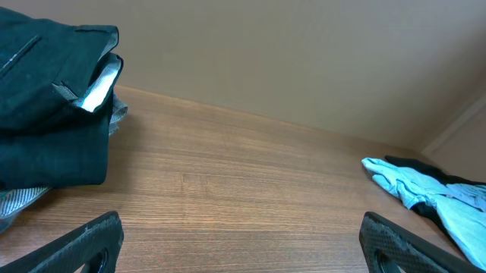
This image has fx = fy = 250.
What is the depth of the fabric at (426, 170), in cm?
80.2
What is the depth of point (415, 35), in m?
0.65
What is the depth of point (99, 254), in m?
0.08
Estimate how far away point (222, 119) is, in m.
0.59
